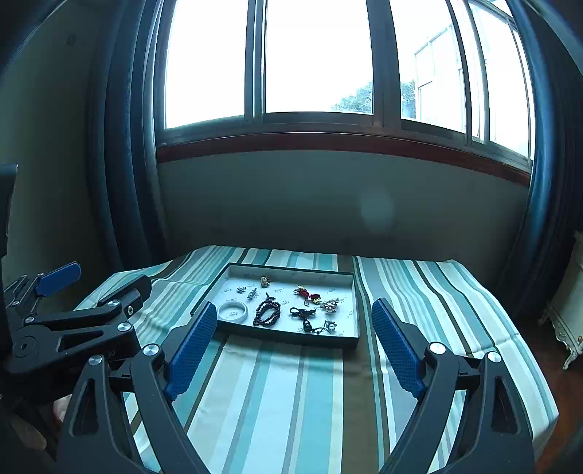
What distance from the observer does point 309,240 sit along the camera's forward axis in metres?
0.976

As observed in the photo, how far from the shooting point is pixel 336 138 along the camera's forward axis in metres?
0.770

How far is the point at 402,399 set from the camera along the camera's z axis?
25.8 centimetres

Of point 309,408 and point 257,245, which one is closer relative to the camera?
point 309,408

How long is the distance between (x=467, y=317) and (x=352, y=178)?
648 mm

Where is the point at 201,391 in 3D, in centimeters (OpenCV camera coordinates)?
(-15.1, 23.7, 28.0)

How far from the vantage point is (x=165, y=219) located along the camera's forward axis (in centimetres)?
98.6

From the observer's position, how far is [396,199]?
847 mm

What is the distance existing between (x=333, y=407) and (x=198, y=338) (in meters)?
0.284

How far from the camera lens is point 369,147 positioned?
0.768 meters

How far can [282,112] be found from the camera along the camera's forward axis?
0.873m

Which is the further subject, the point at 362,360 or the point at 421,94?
the point at 421,94

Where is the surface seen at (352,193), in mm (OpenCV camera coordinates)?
(233, -207, 862)

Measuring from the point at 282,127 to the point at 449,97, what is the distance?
33.76 inches

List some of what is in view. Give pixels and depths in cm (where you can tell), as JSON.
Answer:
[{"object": "dark bead bracelet", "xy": [267, 313]}, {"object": "shallow dark-rimmed tray", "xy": [287, 336], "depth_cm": 37.5}, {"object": "red charm", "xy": [306, 294], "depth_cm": 50.3}, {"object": "pale carved cabinet", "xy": [568, 313]}, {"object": "white bangle", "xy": [233, 311]}]

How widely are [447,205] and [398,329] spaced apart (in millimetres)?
990

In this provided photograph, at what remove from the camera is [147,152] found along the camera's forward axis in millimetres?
780

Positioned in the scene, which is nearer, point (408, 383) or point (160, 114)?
point (408, 383)
